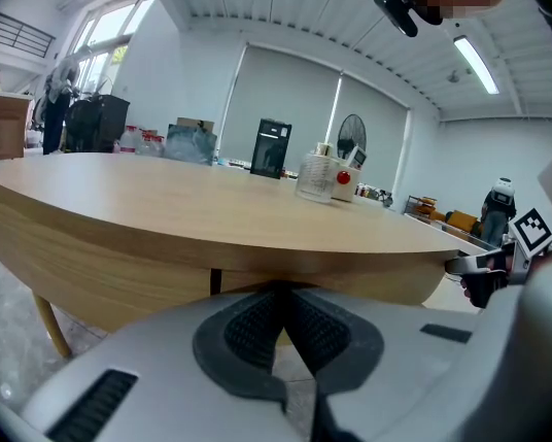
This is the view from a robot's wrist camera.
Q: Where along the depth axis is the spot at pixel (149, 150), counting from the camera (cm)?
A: about 150.5 cm
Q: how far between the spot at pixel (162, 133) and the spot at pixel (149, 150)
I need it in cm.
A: about 78.4 cm
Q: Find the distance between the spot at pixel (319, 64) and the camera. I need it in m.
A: about 1.948 m
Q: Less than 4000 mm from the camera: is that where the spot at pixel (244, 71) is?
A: yes
